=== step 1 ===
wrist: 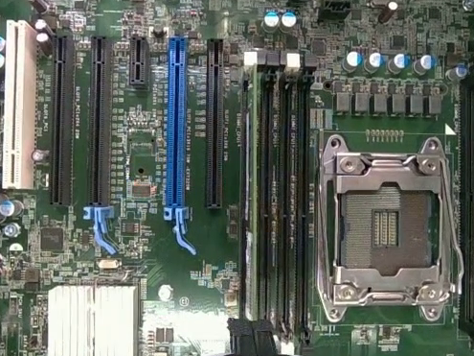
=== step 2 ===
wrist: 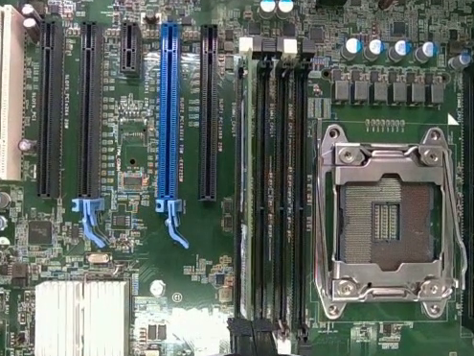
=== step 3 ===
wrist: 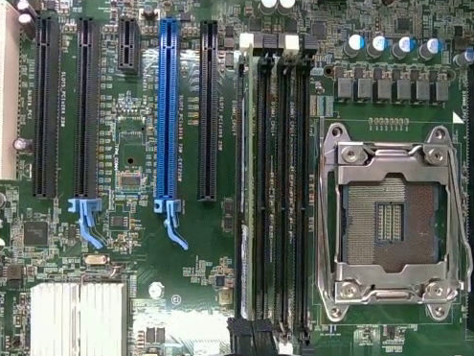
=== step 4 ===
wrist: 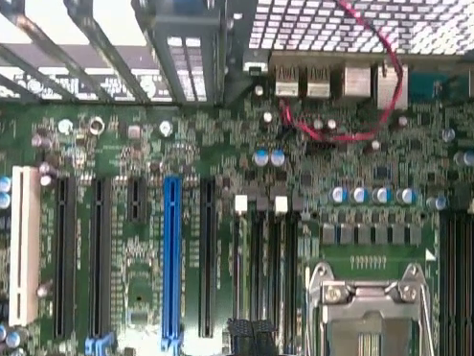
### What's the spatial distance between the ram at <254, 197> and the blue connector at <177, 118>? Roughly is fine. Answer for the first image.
59 millimetres.

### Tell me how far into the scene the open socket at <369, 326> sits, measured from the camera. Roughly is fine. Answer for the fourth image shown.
220 millimetres.

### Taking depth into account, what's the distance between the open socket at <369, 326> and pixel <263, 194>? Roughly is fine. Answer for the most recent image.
101 millimetres.

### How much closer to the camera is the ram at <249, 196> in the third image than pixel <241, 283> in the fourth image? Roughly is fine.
29 millimetres.

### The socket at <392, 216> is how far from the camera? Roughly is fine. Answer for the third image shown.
199 millimetres.

